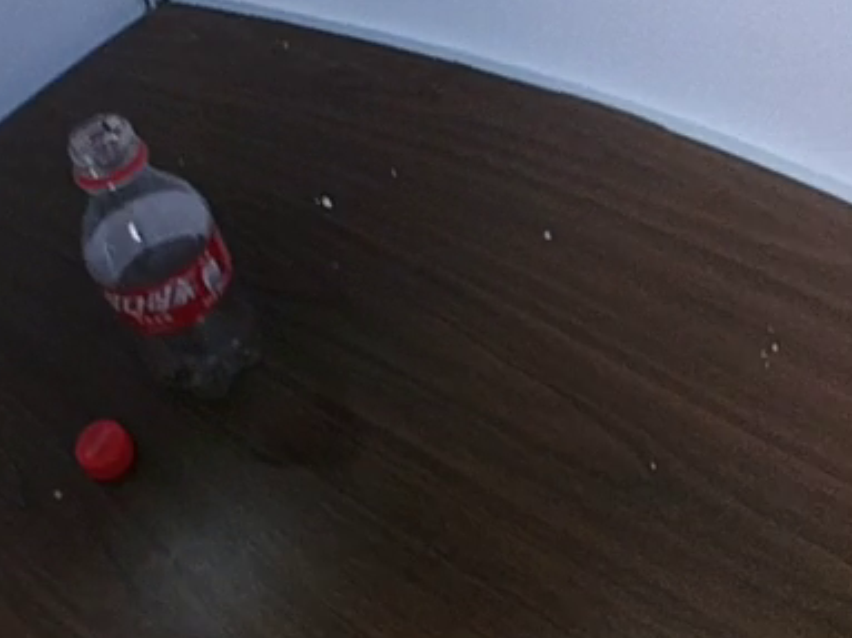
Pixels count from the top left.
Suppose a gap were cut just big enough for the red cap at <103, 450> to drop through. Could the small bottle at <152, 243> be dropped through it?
no

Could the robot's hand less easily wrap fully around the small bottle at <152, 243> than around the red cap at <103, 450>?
yes

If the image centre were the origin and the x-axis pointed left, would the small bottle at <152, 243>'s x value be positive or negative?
positive

